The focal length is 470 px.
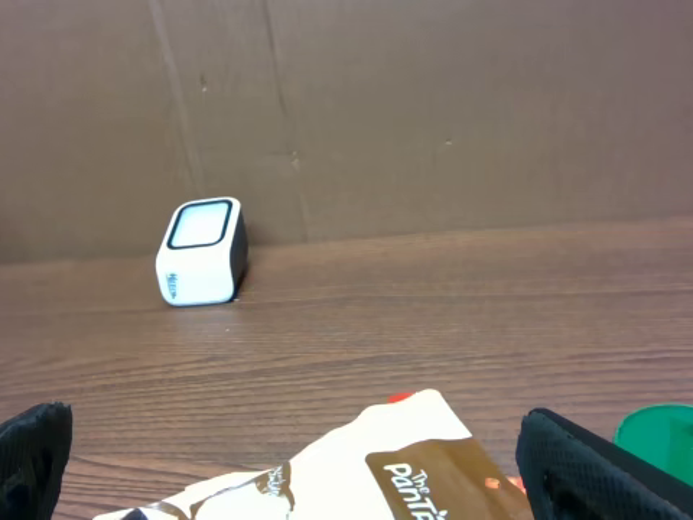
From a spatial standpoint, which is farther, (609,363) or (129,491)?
(609,363)

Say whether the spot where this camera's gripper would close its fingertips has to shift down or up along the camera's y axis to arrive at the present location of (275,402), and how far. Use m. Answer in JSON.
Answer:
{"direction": "down", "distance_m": 0.078}

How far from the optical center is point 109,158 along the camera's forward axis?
25.16 inches

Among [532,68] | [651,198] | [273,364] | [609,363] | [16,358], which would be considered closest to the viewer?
[609,363]

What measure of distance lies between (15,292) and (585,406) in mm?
703

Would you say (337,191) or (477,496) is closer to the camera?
(477,496)

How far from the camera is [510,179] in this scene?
0.585 meters

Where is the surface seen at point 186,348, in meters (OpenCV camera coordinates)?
(-0.158, 0.088, 0.448)

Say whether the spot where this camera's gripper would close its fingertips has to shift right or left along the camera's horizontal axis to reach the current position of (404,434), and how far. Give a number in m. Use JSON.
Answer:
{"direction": "right", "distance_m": 0.042}

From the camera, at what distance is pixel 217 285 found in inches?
20.09

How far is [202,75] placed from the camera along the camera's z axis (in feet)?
1.878

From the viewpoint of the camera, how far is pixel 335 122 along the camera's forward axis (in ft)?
1.897

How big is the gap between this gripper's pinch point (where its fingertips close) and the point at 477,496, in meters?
0.169

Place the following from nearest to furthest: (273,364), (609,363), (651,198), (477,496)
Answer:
1. (477,496)
2. (609,363)
3. (273,364)
4. (651,198)

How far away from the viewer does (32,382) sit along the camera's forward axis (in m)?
0.427

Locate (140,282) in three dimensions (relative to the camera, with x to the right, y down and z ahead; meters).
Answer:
(-0.275, 0.030, 0.601)

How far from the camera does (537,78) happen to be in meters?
0.533

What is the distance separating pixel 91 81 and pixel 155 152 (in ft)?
0.403

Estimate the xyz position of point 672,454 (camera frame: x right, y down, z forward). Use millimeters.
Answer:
(130, 78, 202)

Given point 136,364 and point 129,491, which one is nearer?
point 129,491

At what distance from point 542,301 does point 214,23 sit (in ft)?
1.554

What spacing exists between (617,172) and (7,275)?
0.863 metres

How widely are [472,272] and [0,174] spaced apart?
70.8 centimetres

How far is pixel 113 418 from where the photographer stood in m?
0.371

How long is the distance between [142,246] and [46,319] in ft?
0.631

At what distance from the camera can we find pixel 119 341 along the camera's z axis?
0.476 m

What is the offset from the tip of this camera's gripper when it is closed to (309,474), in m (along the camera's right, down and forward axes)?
(-0.010, 0.081, 0.156)
